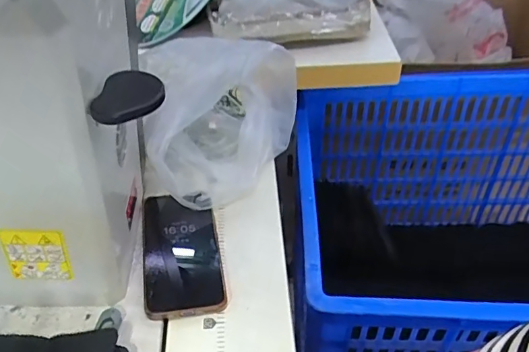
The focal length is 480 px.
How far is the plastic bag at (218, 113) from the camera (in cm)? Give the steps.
Endpoints: (209, 36), (209, 209)
Real size ≈ 19.7 cm
Apparent size = 209 - 36 = 173 px
Distance from the camera = focal length · real size / apparent size = 480 · 19.7 / 173 = 54.7 cm
